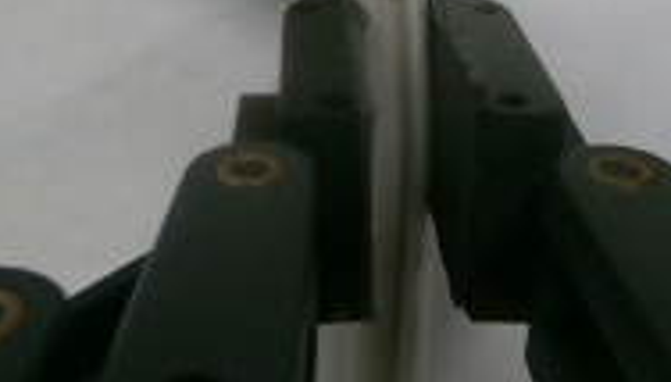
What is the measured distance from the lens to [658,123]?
0.339 ft

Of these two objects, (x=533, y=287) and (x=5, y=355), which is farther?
(x=533, y=287)

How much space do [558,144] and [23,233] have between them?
0.07 m

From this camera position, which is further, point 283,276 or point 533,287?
point 533,287

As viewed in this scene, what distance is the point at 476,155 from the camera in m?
0.07

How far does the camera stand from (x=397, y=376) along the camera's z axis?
89 mm

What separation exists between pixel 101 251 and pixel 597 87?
0.223 feet

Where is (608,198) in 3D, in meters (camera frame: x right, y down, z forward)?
(0.023, 0.001, 0.066)

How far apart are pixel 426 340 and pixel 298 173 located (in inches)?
1.28

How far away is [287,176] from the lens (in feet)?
0.22

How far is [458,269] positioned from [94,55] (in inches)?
2.08

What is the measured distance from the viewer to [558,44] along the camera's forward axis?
4.02 inches

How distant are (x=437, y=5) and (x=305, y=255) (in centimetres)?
4.1

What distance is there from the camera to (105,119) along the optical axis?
0.10 meters

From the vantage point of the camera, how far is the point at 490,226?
0.08m

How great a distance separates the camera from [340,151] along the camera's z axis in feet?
0.24

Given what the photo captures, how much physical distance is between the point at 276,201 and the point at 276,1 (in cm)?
4.3

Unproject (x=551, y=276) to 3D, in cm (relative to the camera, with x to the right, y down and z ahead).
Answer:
(2.1, 0.8, 7.5)

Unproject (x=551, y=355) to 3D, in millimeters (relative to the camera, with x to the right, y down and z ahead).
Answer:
(21, 16, 77)

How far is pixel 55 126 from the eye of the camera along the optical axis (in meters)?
0.10
